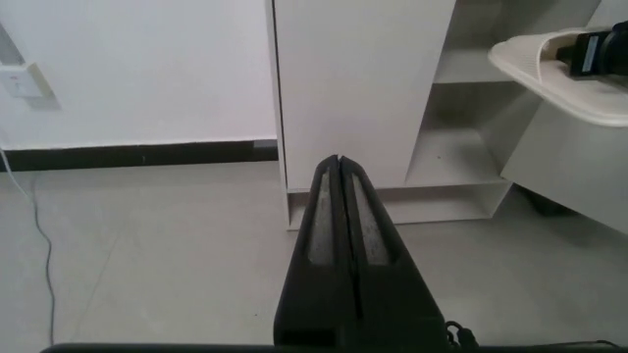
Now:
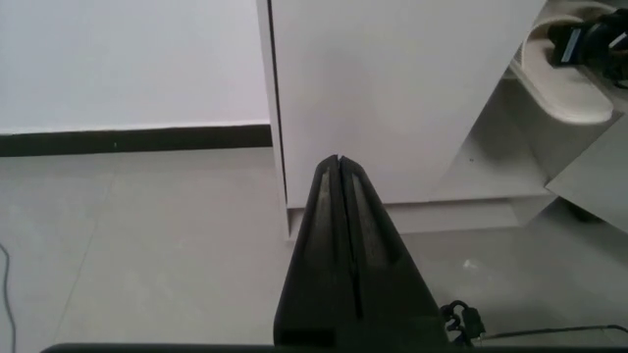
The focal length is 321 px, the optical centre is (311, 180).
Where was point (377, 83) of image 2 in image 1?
[351, 81]
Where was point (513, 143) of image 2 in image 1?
[472, 144]
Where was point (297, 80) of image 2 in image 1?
[296, 79]
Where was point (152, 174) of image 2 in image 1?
[173, 182]
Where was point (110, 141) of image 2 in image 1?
[139, 155]
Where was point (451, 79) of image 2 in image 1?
[404, 78]
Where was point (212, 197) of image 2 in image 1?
[224, 199]
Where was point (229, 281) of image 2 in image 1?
[239, 263]
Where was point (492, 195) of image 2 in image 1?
[455, 182]
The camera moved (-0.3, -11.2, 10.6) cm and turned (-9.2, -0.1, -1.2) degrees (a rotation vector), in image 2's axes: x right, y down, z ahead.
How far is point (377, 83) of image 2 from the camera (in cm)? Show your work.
Same point in image 1: (351, 81)
Lens distortion: small
Corrected for the turn = (351, 81) rotated by (9.2, 0.1, 1.2) degrees = (357, 22)
Shift in y = 22 - 83 = -61 px
Pixels from centre = 22 - 180 = -158 px
Depth = (focal length × move down - pixels from centre × move ahead) / shift = (321 × (-11.2) - (-158) × 10.6) / (-61) = (-3595.2 - (-1674.8)) / (-61) = -1920.4 / (-61) = 31.5 cm
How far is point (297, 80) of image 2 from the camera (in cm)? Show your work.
Same point in image 1: (296, 79)
Lens distortion: small
Corrected for the turn = (296, 79) rotated by (9.2, 0.1, 1.2) degrees = (298, 18)
Shift in y = 18 - 80 = -62 px
Pixels from centre = 18 - 180 = -162 px
Depth = (focal length × move down - pixels from centre × move ahead) / shift = (321 × (-11.2) - (-162) × 10.6) / (-62) = (-3595.2 - (-1717.2)) / (-62) = -1878 / (-62) = 30.3 cm
